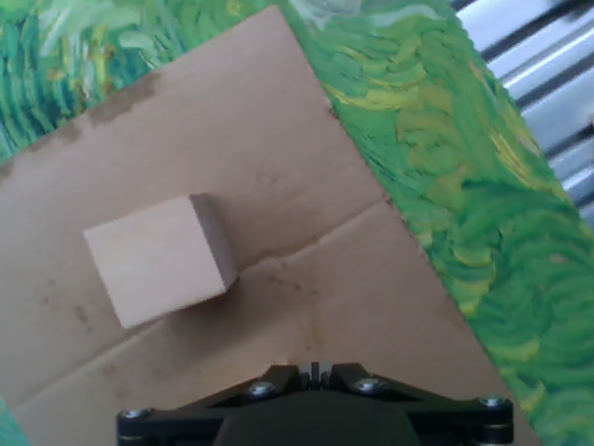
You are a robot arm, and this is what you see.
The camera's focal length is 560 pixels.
Has the spot at <41, 359> got more than 500 mm of space between it and the camera?
1. Yes 2. No
2. No
In three-dimensional space, how far apart are the spot at <32, 114> and the spot at <542, 124>?
1. 664 mm 2. 2579 mm 3. 337 mm 4. 1308 mm
3. 337 mm
The spot at <533, 72> and the spot at <390, 347>: distance?
1. 118 mm 2. 364 mm 3. 208 mm 4. 67 mm
3. 208 mm
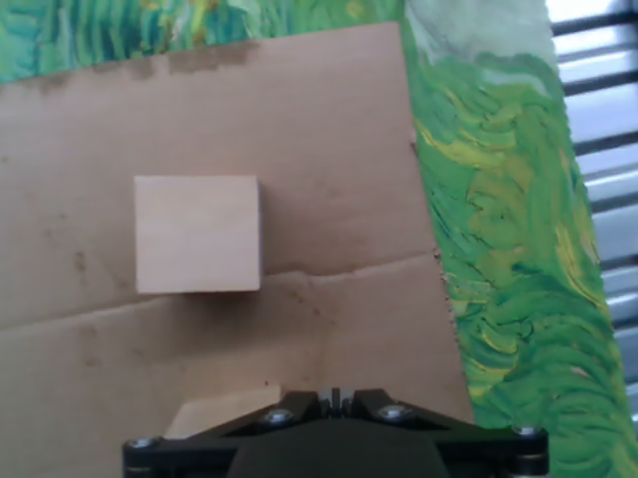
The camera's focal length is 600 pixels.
Has the spot at <515, 420> got more than 290 mm of space between it and the camera?
1. No 2. Yes
2. Yes
In three-dimensional space, how far apart are the spot at <515, 420> and the spot at <625, 88>?
1. 478 mm 2. 222 mm
2. 222 mm
The spot at <190, 174> and the spot at <59, 282>: distance?
1. 45 mm 2. 101 mm 3. 68 mm
2. 101 mm
